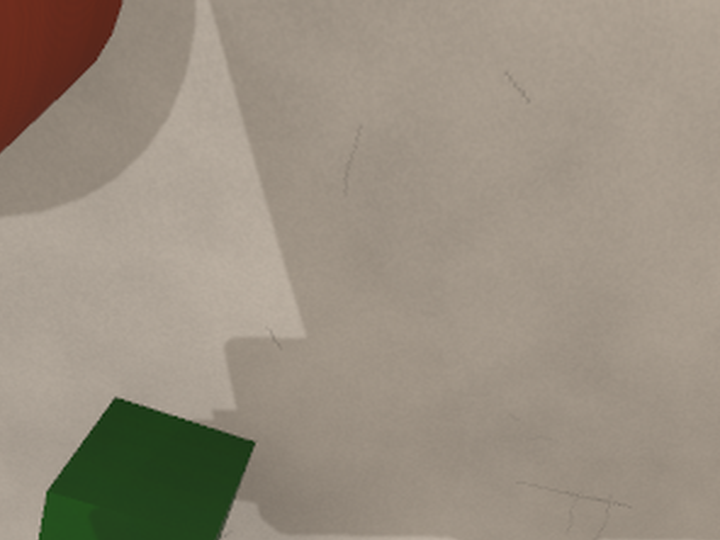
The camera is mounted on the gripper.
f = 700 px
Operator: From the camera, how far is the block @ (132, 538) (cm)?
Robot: 13.3 cm
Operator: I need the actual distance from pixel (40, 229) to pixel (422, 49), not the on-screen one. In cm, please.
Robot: 7.5 cm
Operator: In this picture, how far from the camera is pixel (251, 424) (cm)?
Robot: 15.0 cm
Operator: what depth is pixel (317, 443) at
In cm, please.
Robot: 15.0 cm
